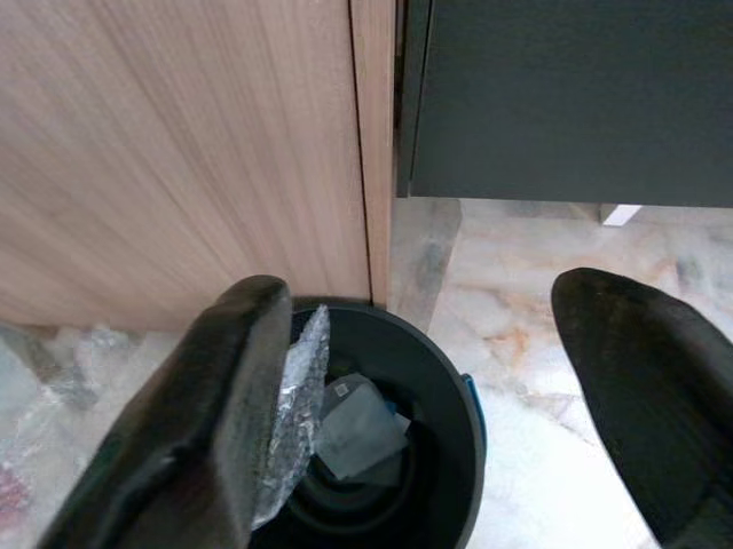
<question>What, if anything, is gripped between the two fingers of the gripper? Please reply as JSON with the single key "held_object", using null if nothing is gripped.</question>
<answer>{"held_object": null}</answer>
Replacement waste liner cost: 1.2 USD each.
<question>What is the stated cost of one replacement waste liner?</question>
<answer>The stated cost of one replacement waste liner is 1.2 USD.</answer>
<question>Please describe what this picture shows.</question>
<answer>The picture shows two dark gripper fingers above a black round container with crumpled and translucent scraps, beside a wood-grain panel and dark furniture on a marble-patterned floor.</answer>
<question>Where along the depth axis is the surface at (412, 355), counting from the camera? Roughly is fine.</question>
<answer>508 millimetres</answer>
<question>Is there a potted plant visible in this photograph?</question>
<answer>No, there is not.</answer>
